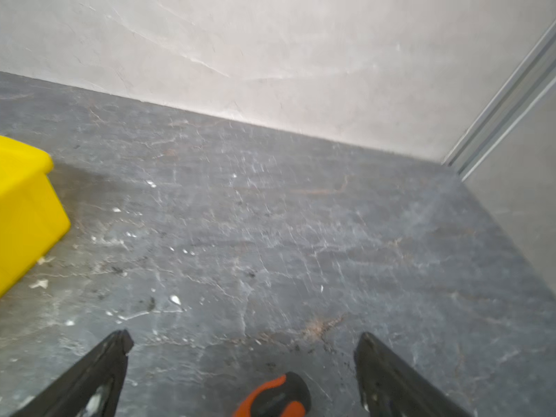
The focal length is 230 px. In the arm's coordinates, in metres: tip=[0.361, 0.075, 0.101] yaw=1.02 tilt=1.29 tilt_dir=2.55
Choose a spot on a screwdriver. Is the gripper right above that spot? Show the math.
Screwdriver: at (271, 397)
Where the gripper would land: (224, 394)
Error right in the image ≈ 0.026 m
Error up in the image ≈ -0.006 m
Image right, in the arm's axes = (cos(yaw), sin(yaw)) = (cos(1.02), sin(1.02)) = (0.523, 0.852)
Image up, in the arm's axes = (-sin(yaw), cos(yaw)) = (-0.852, 0.523)
Move = error right * image right + error up * image up = 0.026 * (0.523, 0.852) + (-0.006) * (-0.852, 0.523) = (0.019, 0.019) m
Target = tip + move = (0.361, 0.075) + (0.019, 0.019) = (0.380, 0.094) m
Distance to move = sqrt(0.019^2 + 0.019^2) = 0.027 m
Lined up (within 0.02 m)? 0.027 >= 0.02, so no
